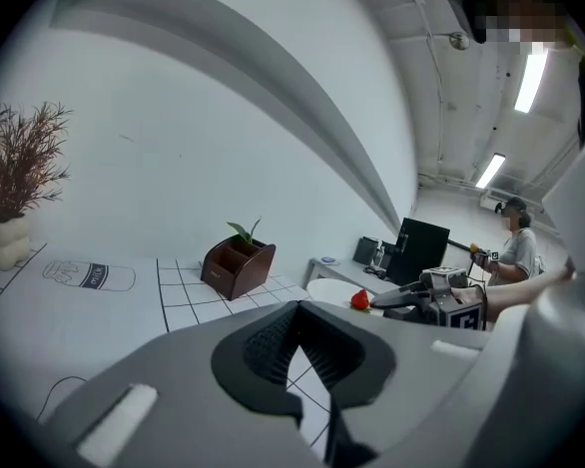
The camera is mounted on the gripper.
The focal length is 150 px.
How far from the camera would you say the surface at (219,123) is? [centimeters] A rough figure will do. About 38 centimeters
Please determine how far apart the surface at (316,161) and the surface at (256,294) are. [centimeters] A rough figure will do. About 65 centimeters
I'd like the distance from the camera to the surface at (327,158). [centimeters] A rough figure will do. About 74 centimeters
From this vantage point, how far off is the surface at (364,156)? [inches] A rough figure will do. About 30 inches
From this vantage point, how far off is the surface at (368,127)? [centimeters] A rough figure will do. About 70 centimeters
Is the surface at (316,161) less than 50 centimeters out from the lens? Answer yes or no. No
